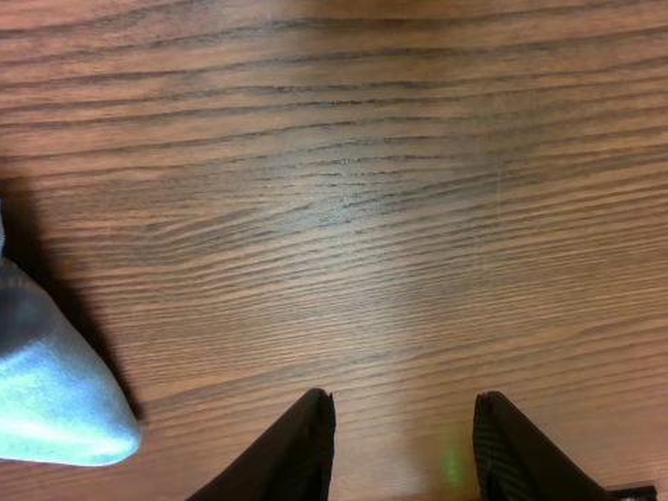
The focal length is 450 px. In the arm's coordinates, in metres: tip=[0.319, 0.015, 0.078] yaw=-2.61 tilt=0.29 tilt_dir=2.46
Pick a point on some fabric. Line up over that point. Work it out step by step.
Fabric: at (46, 411)
Going straight down, the gripper lands at: (378, 194)
Gap right in the picture ~ -0.141 m
Gap up in the picture ~ -0.083 m
Picture right, in the arm's axes = (cos(yaw), sin(yaw)) = (cos(-2.61), sin(-2.61)) = (-0.862, -0.507)
Picture up, in the arm's axes = (-sin(yaw), cos(yaw)) = (0.507, -0.862)
Move = gap right * picture right + gap up * picture up = -0.141 * (-0.862, -0.507) + (-0.083) * (0.507, -0.862) = (0.079, 0.143) m
Target = tip + move = (0.319, 0.015) + (0.079, 0.143) = (0.398, 0.158) m
Length of the move = sqrt(0.079**2 + 0.143**2) = 0.163 m
Lined up already (within 0.02 m)? 0.163 >= 0.02, so no
